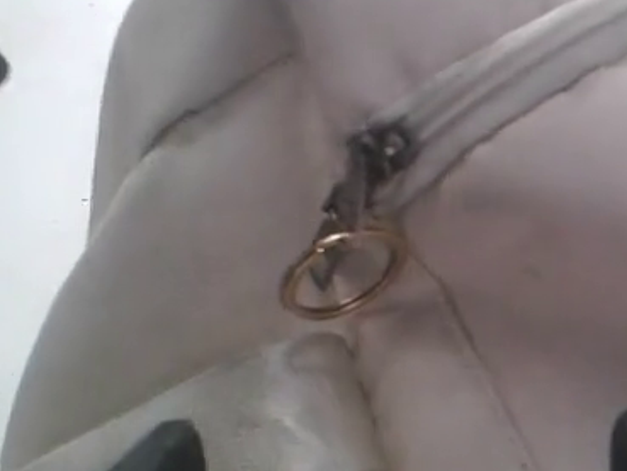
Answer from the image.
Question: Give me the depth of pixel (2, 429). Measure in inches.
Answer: 12.9

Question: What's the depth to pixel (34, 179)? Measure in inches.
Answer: 15.9

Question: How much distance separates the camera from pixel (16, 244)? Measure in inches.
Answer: 15.0

